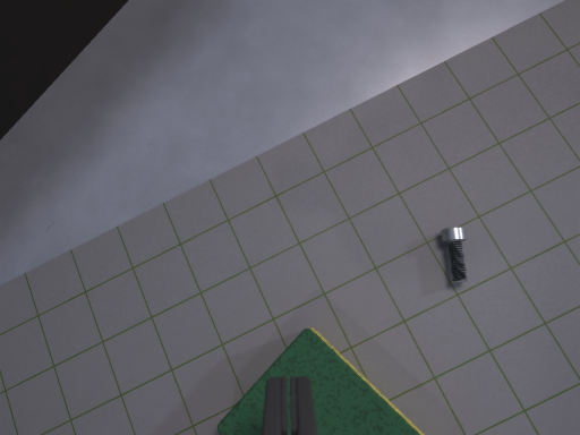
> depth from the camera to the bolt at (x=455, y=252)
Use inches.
9.3 inches
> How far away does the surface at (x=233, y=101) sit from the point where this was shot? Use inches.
11.2 inches
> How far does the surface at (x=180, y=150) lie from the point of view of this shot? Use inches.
11.1 inches
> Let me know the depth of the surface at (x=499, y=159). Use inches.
10.0 inches
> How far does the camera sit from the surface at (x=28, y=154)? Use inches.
11.6 inches
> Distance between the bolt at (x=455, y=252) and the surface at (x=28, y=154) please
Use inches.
10.8 inches
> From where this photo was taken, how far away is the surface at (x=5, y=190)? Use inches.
11.5 inches
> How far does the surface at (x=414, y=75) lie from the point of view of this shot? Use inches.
10.8 inches
